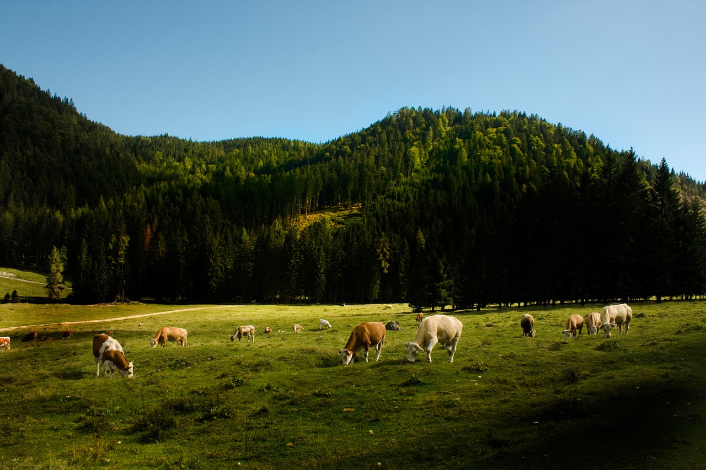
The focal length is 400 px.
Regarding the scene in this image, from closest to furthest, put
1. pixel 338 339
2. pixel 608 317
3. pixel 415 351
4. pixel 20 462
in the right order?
pixel 20 462
pixel 415 351
pixel 608 317
pixel 338 339

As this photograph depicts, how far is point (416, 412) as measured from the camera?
1332cm

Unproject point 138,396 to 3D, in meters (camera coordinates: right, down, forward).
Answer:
(-9.56, 7.19, 17.83)

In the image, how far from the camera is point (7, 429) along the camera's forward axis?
46.4 feet

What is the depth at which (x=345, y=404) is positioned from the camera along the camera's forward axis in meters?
14.8

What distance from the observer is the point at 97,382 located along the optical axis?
2059cm

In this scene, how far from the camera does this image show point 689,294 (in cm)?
5275

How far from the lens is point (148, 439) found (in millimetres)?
12945

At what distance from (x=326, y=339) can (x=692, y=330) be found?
25160 mm

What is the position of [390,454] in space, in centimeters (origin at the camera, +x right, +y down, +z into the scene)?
(98, 578, 1055)

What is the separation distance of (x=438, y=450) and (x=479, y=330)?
79.9 ft

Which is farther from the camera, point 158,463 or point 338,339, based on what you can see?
point 338,339

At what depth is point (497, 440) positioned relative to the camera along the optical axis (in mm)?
10516

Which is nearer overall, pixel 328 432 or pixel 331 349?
pixel 328 432

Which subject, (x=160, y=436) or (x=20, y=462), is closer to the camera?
(x=20, y=462)

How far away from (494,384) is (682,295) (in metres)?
55.5

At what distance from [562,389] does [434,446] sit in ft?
21.8

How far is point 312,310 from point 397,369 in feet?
198

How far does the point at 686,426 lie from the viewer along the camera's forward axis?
35.8 ft

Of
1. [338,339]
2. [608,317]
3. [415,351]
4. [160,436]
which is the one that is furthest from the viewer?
[338,339]

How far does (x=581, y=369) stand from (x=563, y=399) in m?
5.35

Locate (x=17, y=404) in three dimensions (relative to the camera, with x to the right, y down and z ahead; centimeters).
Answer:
(-1430, 724, 1706)

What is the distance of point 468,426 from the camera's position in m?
11.9
